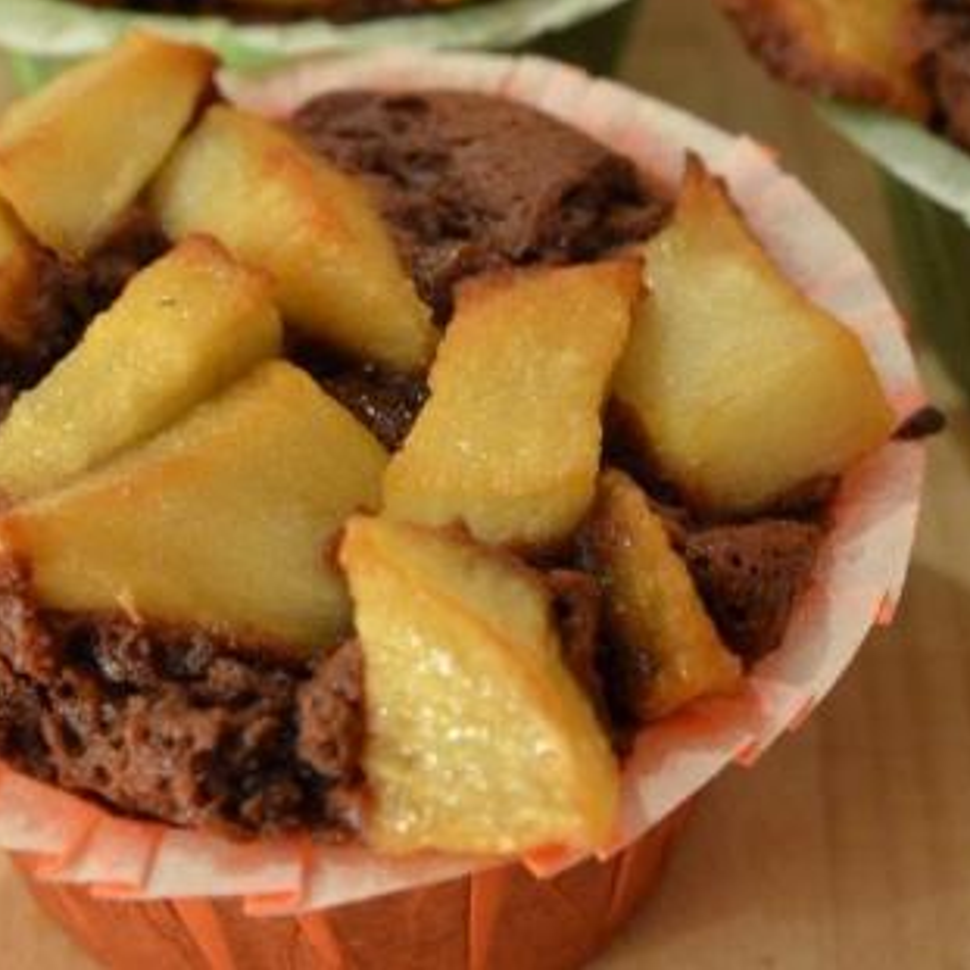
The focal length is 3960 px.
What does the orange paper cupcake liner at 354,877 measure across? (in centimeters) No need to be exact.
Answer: It measures about 6 cm.
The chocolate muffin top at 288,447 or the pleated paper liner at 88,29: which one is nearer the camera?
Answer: The chocolate muffin top, by the look of it.
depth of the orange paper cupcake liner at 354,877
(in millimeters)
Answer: I'd estimate 231 mm.
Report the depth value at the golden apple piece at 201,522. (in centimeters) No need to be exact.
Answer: Somewhere near 24 cm.
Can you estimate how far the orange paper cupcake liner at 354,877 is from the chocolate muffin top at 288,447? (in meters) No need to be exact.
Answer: ~0.03 m
